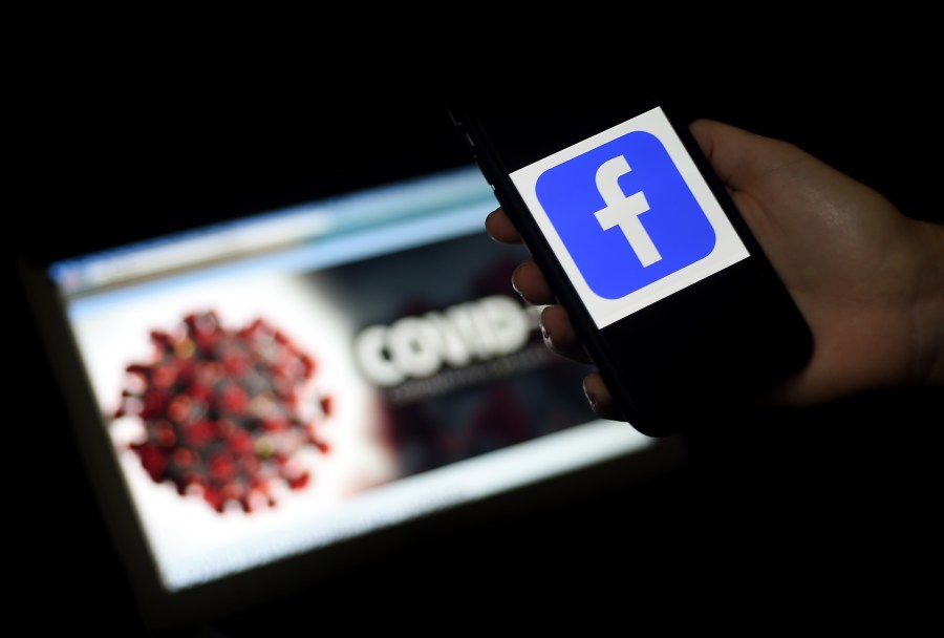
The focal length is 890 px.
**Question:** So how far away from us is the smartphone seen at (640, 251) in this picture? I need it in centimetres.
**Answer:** 34.4 centimetres

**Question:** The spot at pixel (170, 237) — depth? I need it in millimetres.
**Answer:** 415 millimetres

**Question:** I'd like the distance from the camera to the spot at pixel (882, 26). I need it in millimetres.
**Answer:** 482 millimetres

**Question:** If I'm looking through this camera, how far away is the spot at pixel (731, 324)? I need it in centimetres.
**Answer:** 34.2 centimetres

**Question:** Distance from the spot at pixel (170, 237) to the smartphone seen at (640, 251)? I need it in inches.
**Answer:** 8.6 inches

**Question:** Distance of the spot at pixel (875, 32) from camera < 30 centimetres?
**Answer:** no

